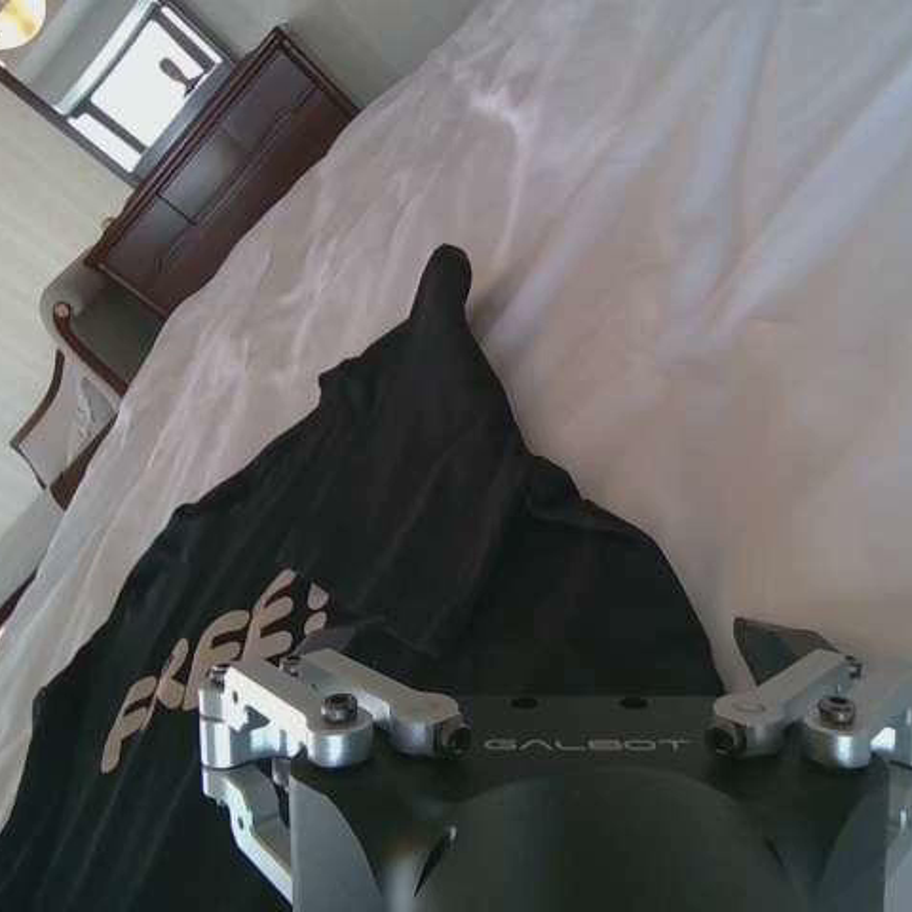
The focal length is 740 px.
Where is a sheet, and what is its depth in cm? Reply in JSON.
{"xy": [806, 255], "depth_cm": 26.9}
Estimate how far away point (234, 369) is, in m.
0.795
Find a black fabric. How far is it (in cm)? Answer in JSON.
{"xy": [401, 517], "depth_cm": 35.7}
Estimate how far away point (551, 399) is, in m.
0.336
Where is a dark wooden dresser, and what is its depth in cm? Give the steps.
Location: (274, 118)
Edges: (127, 288), (317, 68)
Size in pixels = sqrt((317 - 127)^2 + (288 - 68)^2) = 291 px
Actual size ≈ 109.1 cm
Distance = focal length * actual size / size in pixels = 740 * 109.1 / 291 = 277.4 cm
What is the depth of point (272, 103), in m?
2.608
